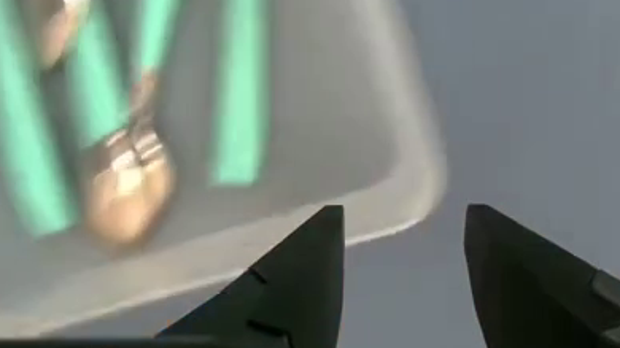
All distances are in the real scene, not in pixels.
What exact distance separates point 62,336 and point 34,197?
67mm

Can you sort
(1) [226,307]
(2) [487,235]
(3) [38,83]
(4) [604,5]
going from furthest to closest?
(3) [38,83] → (4) [604,5] → (2) [487,235] → (1) [226,307]

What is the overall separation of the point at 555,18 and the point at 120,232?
0.218 m

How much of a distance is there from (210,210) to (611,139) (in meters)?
0.185

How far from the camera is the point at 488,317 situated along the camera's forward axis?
0.092m

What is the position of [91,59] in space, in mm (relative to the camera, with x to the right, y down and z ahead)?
(-93, -49, 231)

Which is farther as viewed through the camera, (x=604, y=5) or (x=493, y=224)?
(x=604, y=5)

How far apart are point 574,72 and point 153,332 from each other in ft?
0.743

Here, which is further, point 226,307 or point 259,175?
point 259,175

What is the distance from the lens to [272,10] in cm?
23.0

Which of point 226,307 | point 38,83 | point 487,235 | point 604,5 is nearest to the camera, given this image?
point 226,307

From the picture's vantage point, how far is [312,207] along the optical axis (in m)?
0.237

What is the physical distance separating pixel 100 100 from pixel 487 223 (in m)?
0.189

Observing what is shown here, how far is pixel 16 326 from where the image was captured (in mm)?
259

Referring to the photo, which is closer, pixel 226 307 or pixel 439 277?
pixel 226 307

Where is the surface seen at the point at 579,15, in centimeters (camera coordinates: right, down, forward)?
(12.1, -7.1, 21.7)

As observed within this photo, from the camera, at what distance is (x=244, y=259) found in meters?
0.241

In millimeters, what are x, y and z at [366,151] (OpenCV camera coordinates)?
(26, -10, 232)

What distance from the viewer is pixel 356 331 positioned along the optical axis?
243 millimetres

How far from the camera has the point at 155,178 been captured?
23.8cm

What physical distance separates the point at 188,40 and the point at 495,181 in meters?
0.152

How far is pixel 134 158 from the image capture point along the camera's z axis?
235mm

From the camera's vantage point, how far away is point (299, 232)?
91mm
